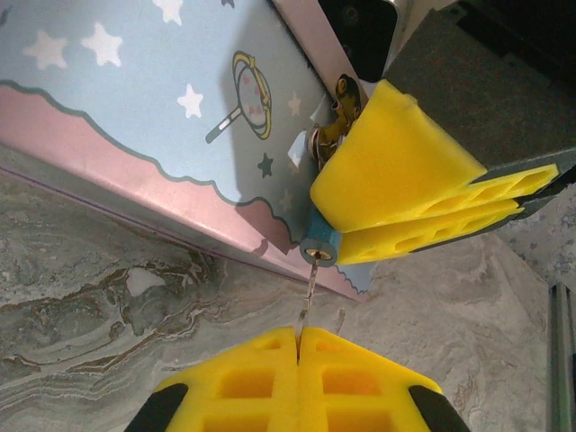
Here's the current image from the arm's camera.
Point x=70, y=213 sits 0.213 meters from the camera.
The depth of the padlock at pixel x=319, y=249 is 0.098 meters.
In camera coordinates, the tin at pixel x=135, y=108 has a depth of 0.070 meters.
